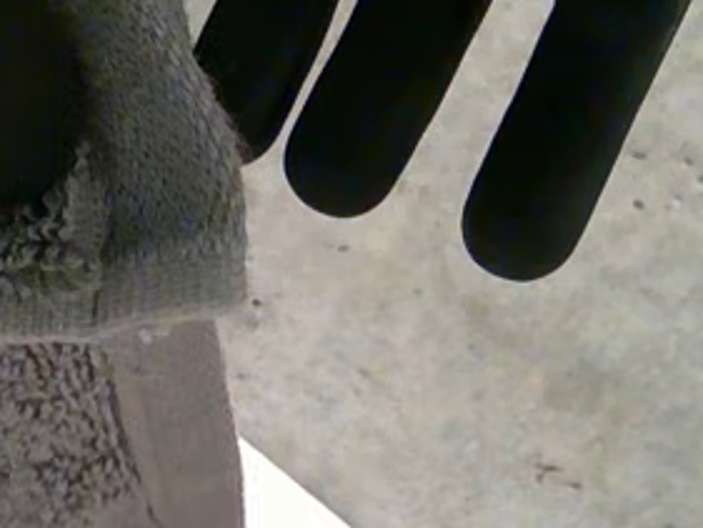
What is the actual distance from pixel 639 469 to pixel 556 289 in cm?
11.3

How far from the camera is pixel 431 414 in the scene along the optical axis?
61.8 centimetres

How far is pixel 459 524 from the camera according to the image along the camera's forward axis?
0.622m

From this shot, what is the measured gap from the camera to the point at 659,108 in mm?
573

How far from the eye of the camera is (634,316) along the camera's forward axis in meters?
0.587

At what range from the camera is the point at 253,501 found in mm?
584

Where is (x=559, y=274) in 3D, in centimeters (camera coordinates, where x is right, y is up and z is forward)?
(11.8, -0.6, 59.4)

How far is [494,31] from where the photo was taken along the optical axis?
58.3cm

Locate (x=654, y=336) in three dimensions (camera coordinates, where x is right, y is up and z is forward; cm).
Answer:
(16.9, -4.1, 58.6)

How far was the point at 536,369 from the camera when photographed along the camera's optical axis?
60.2 cm

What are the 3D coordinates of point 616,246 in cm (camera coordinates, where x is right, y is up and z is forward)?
(14.8, 1.0, 58.5)

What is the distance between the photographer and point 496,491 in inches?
24.20

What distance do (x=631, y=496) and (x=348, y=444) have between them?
0.548 ft

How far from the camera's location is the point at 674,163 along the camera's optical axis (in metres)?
0.574
